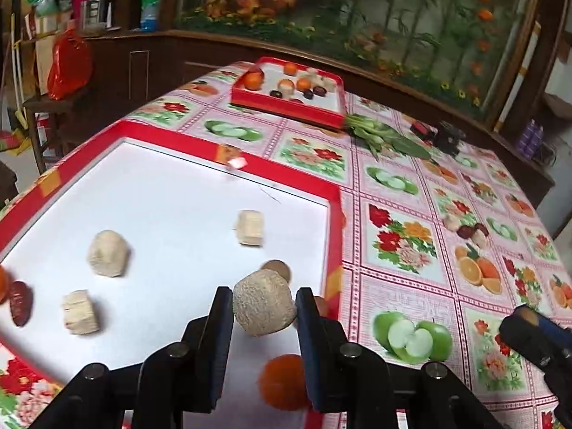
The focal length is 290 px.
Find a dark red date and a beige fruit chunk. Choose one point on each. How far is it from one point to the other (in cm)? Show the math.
Dark red date: pixel (23, 293), depth ≈ 12.1 cm
Beige fruit chunk: pixel (263, 302), depth ≈ 10.9 cm
Gap across the image ≈ 14.2 cm
Depth gap = 12.1 - 10.9 = 1.2 cm
Total distance = √(gap across the image² + depth gap²) = √(14.2² + 1.2²) = 14.3 cm
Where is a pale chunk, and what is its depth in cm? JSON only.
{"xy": [108, 254], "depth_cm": 14.7}
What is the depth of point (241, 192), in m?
0.250
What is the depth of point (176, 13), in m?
0.980
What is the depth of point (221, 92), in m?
0.428
